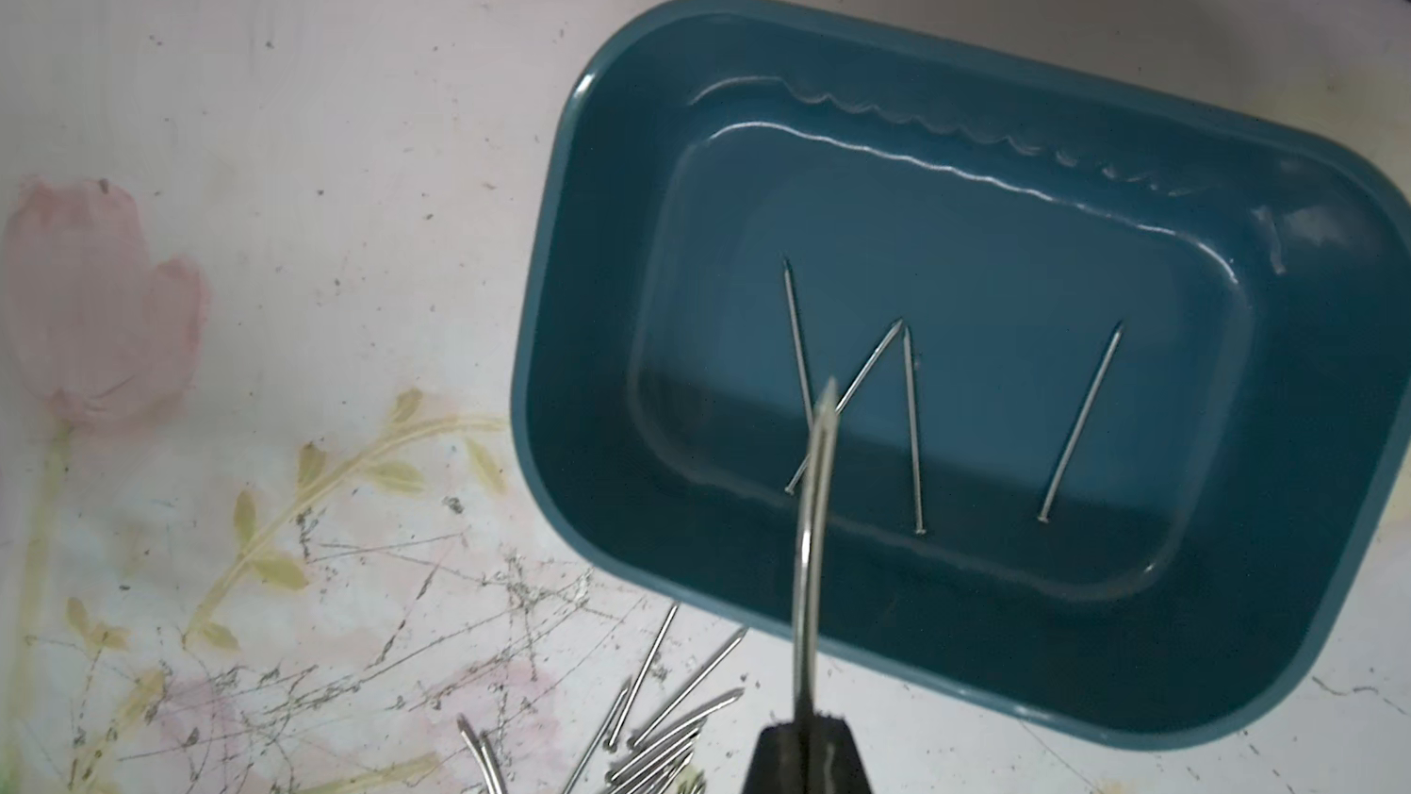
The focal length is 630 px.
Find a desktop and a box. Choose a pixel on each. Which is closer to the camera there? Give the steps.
Desktop: pixel (294, 137), depth ≈ 26.8 cm
Box: pixel (577, 236), depth ≈ 20.0 cm
Depths: 20.0 < 26.8
Closer to the camera: box
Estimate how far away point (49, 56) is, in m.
0.279
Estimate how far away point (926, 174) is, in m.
0.232
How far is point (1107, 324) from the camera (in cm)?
23.0
